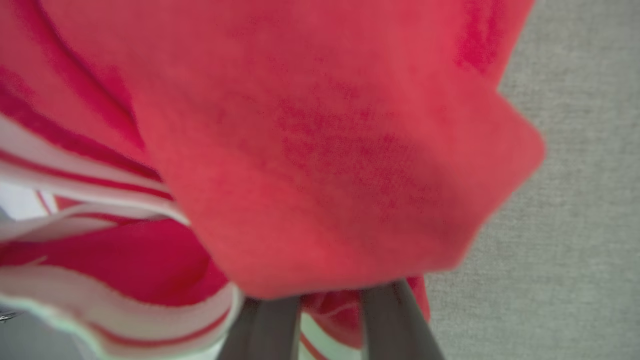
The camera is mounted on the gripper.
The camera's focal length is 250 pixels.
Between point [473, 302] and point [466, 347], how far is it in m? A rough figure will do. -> 0.02
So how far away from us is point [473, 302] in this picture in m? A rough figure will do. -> 0.10
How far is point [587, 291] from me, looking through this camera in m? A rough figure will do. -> 0.08
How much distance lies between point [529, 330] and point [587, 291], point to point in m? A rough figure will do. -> 0.03
